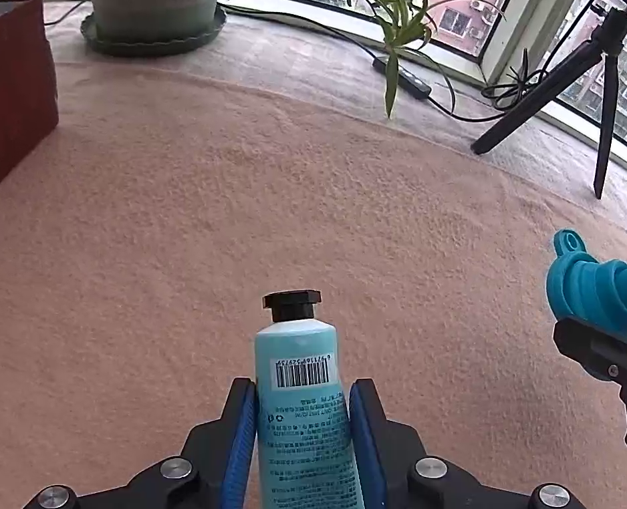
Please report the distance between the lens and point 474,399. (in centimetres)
19.3 centimetres

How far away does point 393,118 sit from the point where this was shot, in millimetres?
347 millimetres

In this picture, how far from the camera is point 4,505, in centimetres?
10.8 centimetres

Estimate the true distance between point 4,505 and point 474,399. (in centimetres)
22.9 centimetres

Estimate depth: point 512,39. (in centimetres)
39.4 centimetres

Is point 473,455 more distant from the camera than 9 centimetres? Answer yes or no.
yes

